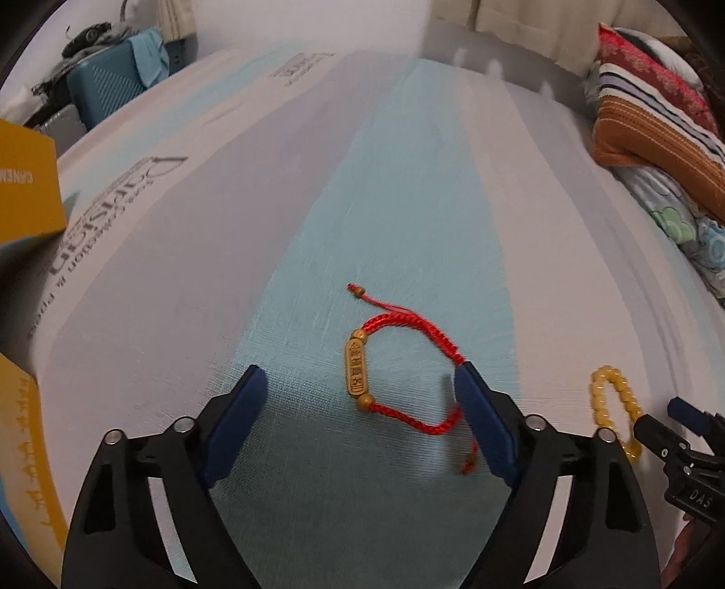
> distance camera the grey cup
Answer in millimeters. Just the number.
no grey cup visible
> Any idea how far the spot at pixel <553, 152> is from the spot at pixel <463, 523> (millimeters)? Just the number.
537
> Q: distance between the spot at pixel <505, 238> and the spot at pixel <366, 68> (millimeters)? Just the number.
575
